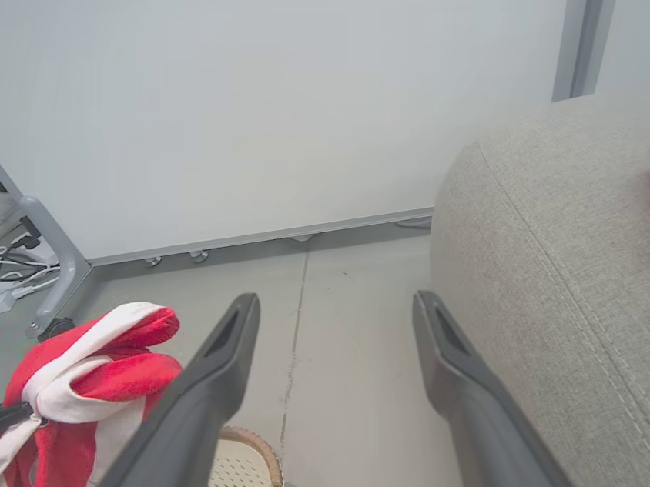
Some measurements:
At what distance from the camera does the seat at pixel <608, 333> appear? Measure in cm. A rough figure will do. Leave out the unit.
=> 17
What is the depth value of the hanging garment at pixel <76, 394>? Measure in cm. A rough figure will do. Leave out the unit.
=> 23
Which is farther away in this picture, point <614, 379> or the white wheeled partition panel at pixel <269, 102>?
=> white wheeled partition panel at pixel <269, 102>
Between the white wheeled partition panel at pixel <269, 102> and the seat at pixel <608, 333>, what's the distance? Measure in cm. A rough figure will do. Leave out the unit.
=> 58
Which is nearer to the camera, would you say: point <432, 430> or point <559, 128>?
=> point <559, 128>
How far from the camera would you say point <390, 475> is? Measure in cm. A rough figure will do. Leave out the unit.
=> 45
Which is farther out, point <464, 228> or point <450, 58>?
=> point <450, 58>
Give me the range from the camera to point <338, 58>. Measure in cm. A rough figure will do. Leave out the unit.
=> 60
